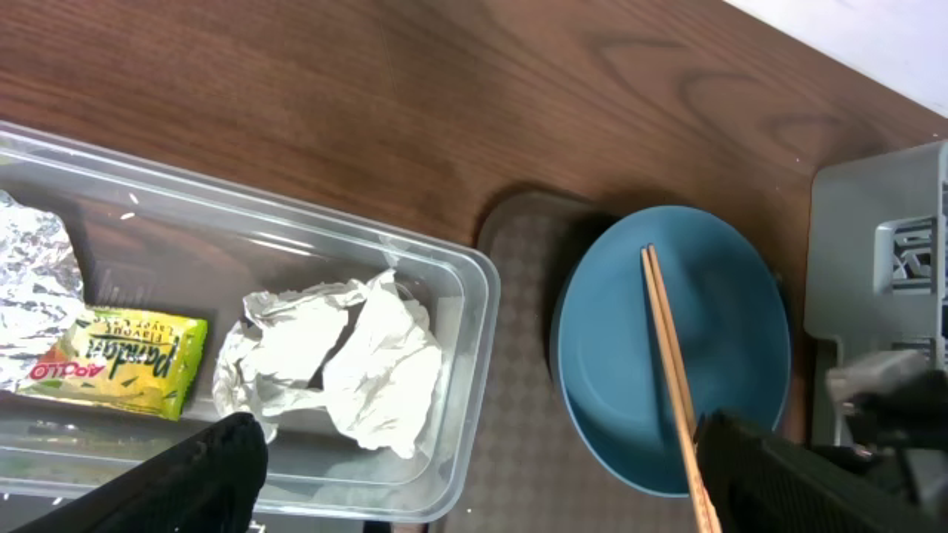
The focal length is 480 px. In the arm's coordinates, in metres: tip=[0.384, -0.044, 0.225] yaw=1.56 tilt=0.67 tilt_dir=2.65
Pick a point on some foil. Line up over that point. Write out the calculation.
Foil: pixel (40, 276)
Going straight down, the gripper lands at: (356, 364)
Error right in the picture ≈ -0.162 m
Error up in the picture ≈ 0.046 m
Picture right, in the arm's axes = (cos(yaw), sin(yaw)) = (cos(1.56), sin(1.56)) = (0.011, 1.000)
Picture up, in the arm's axes = (-sin(yaw), cos(yaw)) = (-1.000, 0.011)
Move = error right × picture right + error up × picture up = -0.162 × (0.011, 1.000) + 0.046 × (-1.000, 0.011) = (-0.048, -0.161) m
Target = tip + move = (0.384, -0.044) + (-0.048, -0.161) = (0.336, -0.205) m
Distance to move = √((-0.048)² + (-0.161)²) = 0.168 m
Lined up to begin with (within 0.02 m)? 0.168 ≥ 0.02, so no
